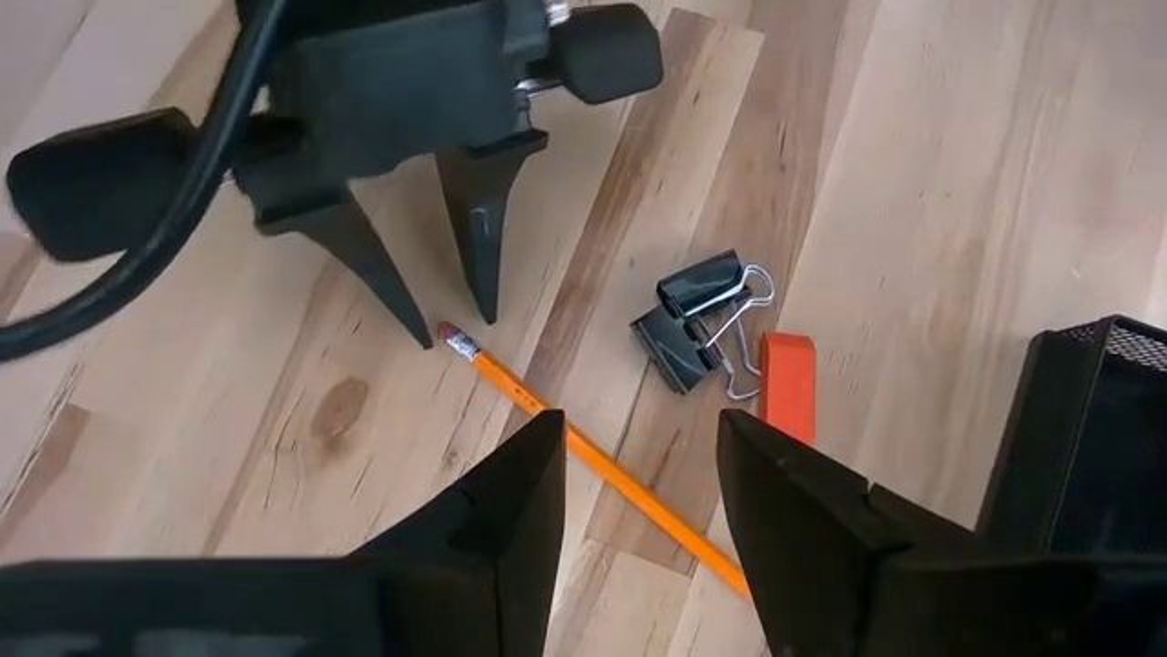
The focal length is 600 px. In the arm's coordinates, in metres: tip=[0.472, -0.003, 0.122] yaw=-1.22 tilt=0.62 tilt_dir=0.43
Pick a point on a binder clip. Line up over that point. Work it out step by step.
Binder clip: pixel (702, 292)
Where the gripper would land: (642, 464)
Offset right in the image ≈ 0.023 m
Offset up in the image ≈ 0.064 m
Image right, in the arm's axes = (cos(yaw), sin(yaw)) = (cos(-1.22), sin(-1.22)) = (0.344, -0.939)
Image up, in the arm's axes = (-sin(yaw), cos(yaw)) = (0.939, 0.344)
Move = offset right × image right + offset up × image up = 0.023 × (0.344, -0.939) + 0.064 × (0.939, 0.344) = (0.068, 0.000) m
Goal = tip + move = (0.472, -0.003) + (0.068, 0.000) = (0.540, -0.003) m
Length of the move = √(0.068² + 0.000²) = 0.068 m
Lined up before the move (within 0.02 m)? 0.068 ≥ 0.02, so no
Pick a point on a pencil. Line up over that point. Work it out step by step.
Pencil: pixel (493, 371)
Where the gripper would land: (642, 464)
Offset right in the image ≈ -0.059 m
Offset up in the image ≈ 0.036 m
Image right, in the arm's axes = (cos(yaw), sin(yaw)) = (cos(-1.22), sin(-1.22)) = (0.344, -0.939)
Image up, in the arm's axes = (-sin(yaw), cos(yaw)) = (0.939, 0.344)
Move = offset right × image right + offset up × image up = -0.059 × (0.344, -0.939) + 0.036 × (0.939, 0.344) = (0.014, 0.068) m
Goal = tip + move = (0.472, -0.003) + (0.014, 0.068) = (0.486, 0.065) m
Length of the move = √(0.014² + 0.068²) = 0.069 m
Lined up before the move (within 0.02 m)? 0.069 ≥ 0.02, so no
